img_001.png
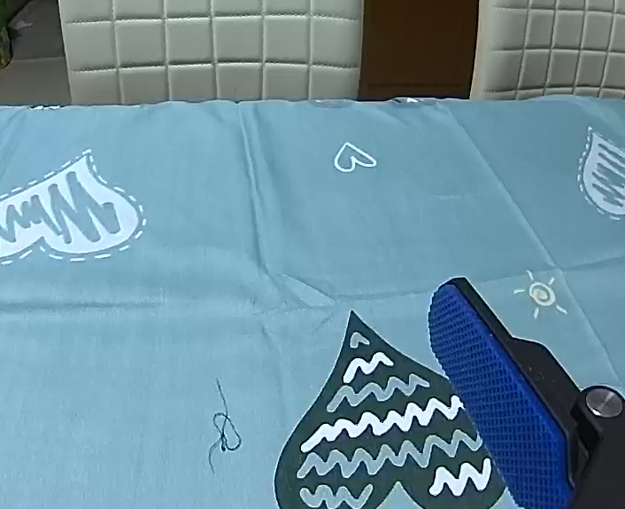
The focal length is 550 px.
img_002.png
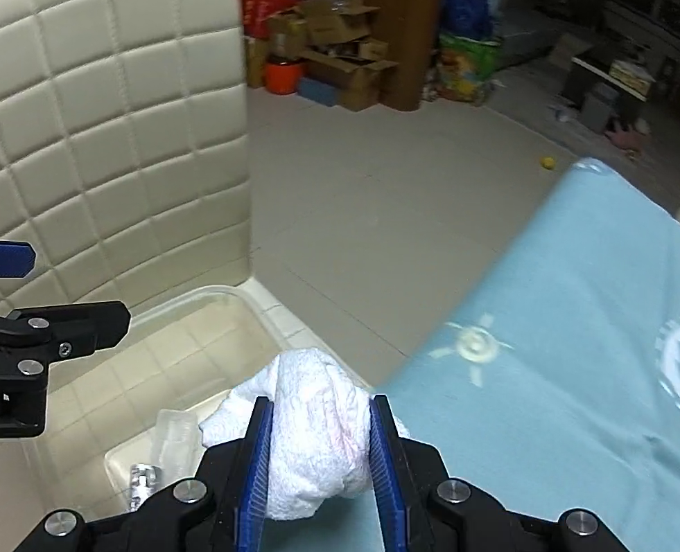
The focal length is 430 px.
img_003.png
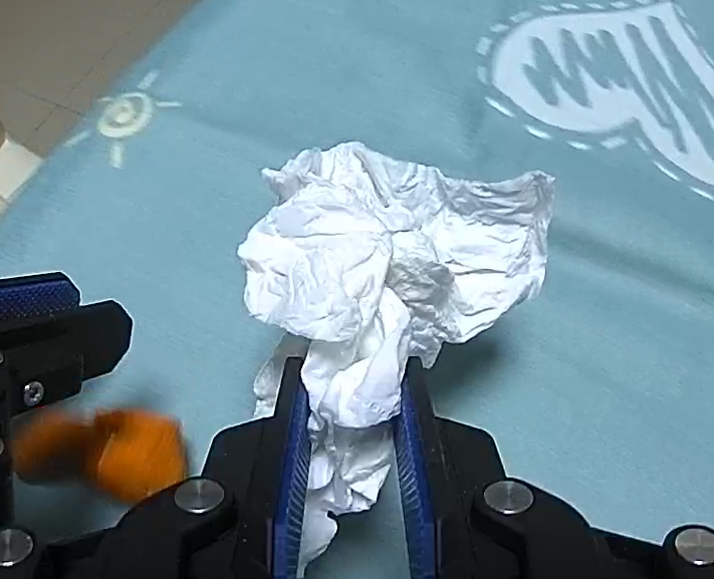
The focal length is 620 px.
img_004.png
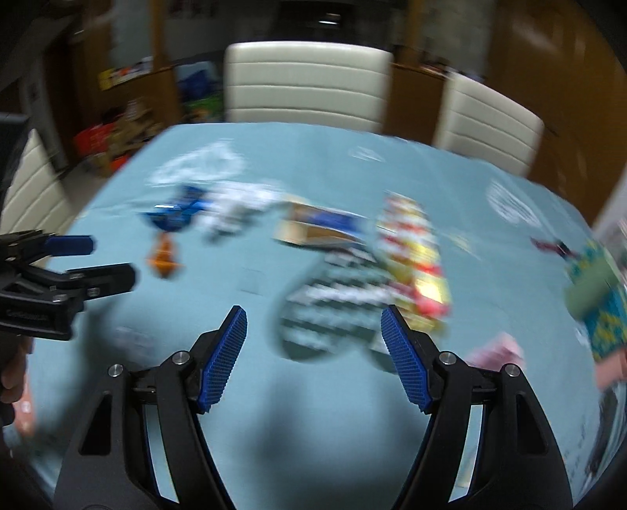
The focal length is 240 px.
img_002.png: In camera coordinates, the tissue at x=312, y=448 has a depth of 10.1 cm.
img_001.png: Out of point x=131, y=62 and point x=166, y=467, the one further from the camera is point x=131, y=62.
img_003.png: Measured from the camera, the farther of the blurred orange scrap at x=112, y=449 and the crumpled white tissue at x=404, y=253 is the blurred orange scrap.
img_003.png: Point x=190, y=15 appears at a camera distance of 26.2 cm.
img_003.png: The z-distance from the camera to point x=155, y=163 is 21.4 cm.
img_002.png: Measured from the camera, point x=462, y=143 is 194.5 cm away.
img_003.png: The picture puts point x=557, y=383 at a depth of 19.1 cm.
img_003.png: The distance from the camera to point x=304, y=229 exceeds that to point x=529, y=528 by 4.6 cm.
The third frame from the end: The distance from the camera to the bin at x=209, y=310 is 42.4 cm.
